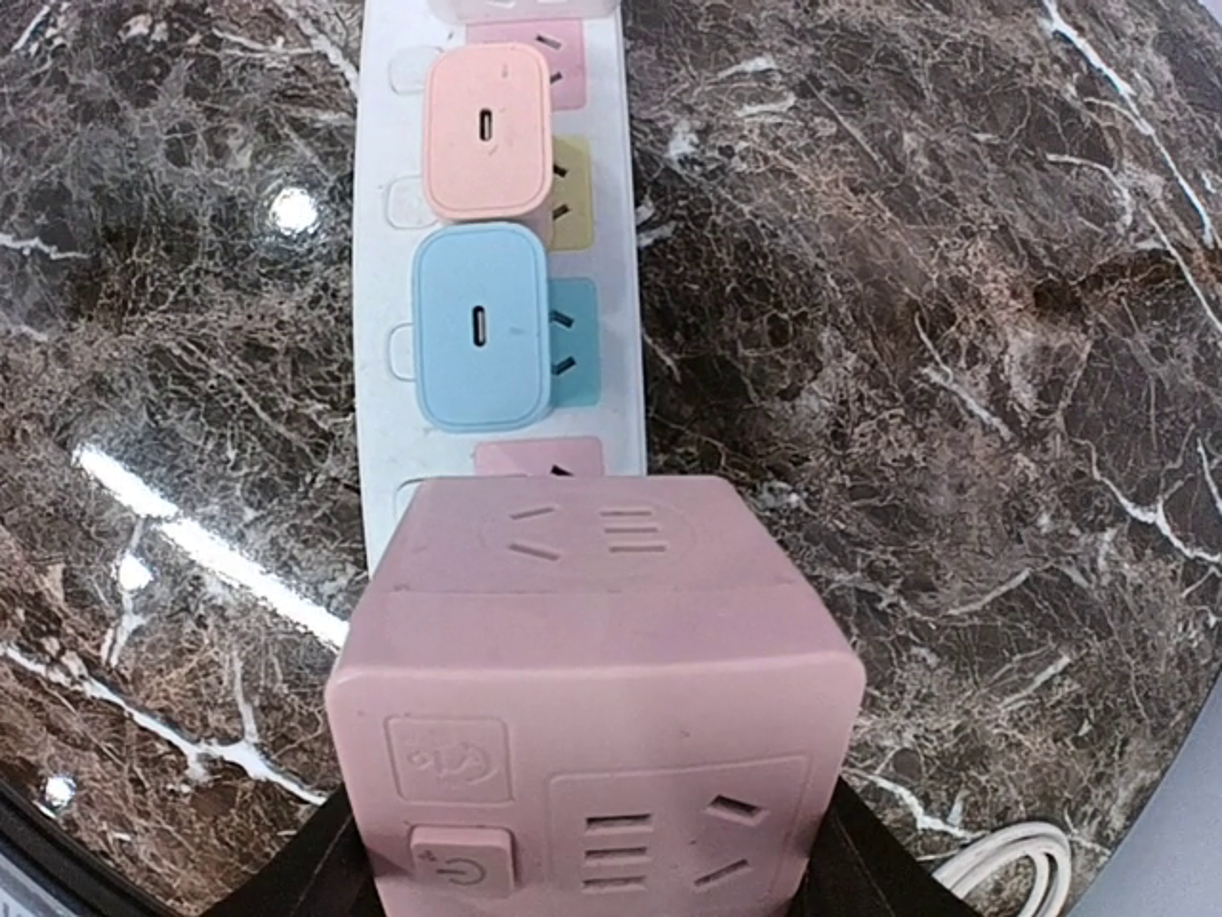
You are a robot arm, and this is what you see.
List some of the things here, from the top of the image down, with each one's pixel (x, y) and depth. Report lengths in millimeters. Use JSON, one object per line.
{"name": "blue plug", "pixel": [484, 346], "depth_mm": 127}
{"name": "white power strip", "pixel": [400, 449], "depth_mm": 169}
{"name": "white cable", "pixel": [1049, 851], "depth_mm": 219}

